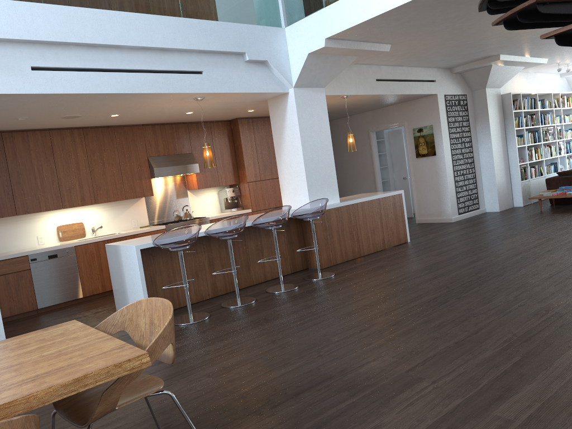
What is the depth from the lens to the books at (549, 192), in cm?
991.6
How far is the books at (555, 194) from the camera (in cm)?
951.0
